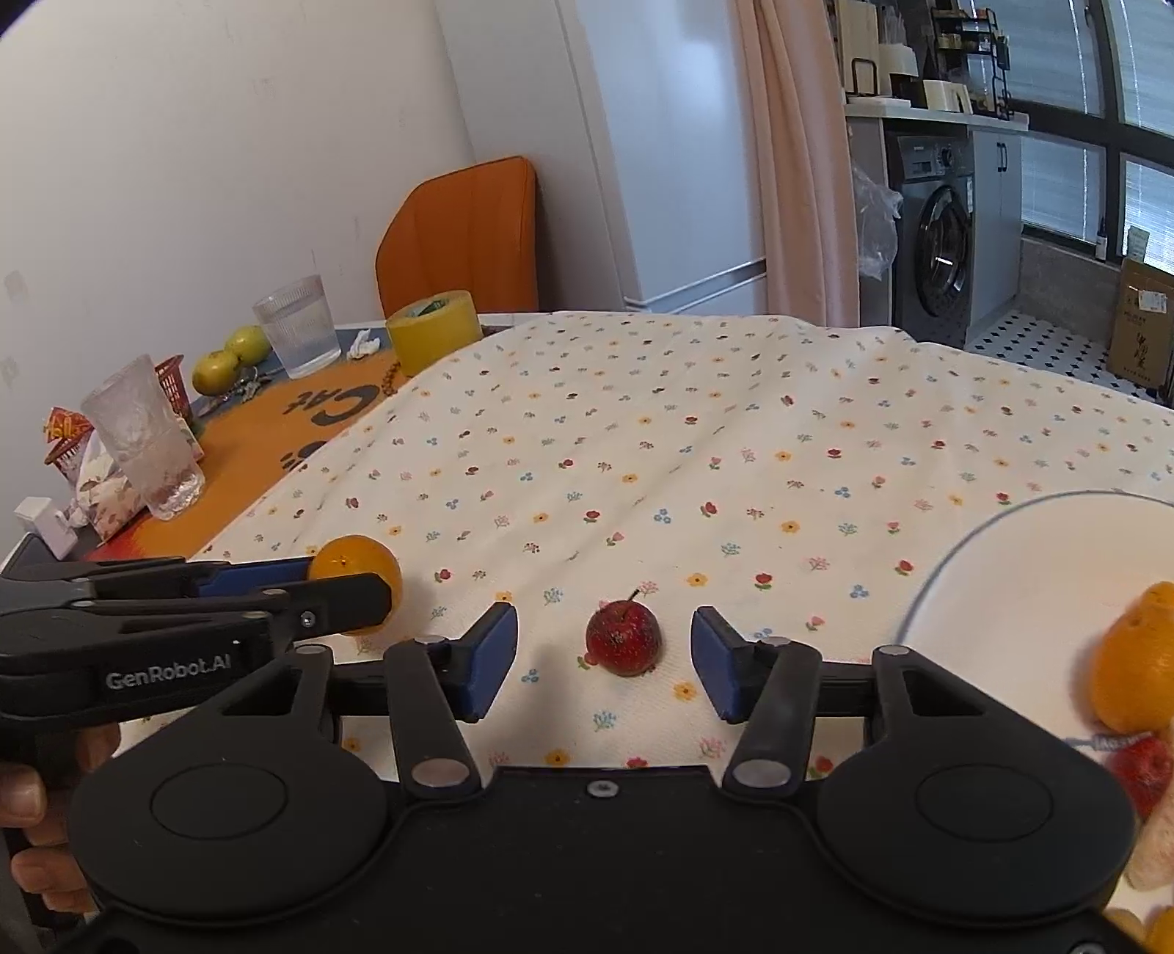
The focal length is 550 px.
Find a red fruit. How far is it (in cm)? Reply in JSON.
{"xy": [624, 637], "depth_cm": 17.5}
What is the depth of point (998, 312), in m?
1.81
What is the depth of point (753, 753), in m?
0.06
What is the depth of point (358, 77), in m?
0.88
